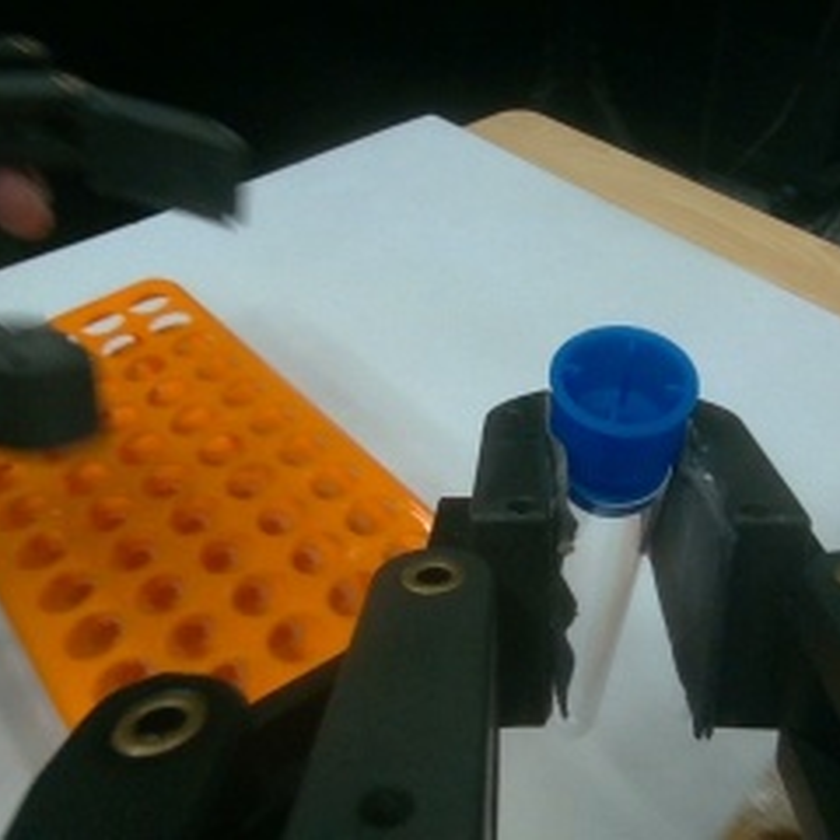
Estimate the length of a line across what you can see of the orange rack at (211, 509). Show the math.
Physical span: about 12.6 cm
Opposite edges: (18, 634), (303, 397)
Span in pixels = sqrt((303 - 18)^2 + (634 - 397)^2) = 371 px
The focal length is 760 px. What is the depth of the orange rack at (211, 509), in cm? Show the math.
Depth = focal length * physical span / span in pixels = 760 * 12.6 / 371 = 25.8 cm
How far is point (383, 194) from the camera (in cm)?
53.3
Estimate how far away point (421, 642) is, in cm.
6.2
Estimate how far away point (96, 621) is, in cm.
24.0
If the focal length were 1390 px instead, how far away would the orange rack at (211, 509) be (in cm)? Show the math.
Depth = focal length * physical span / span in pixels = 1390 * 12.6 / 371 = 47.2 cm
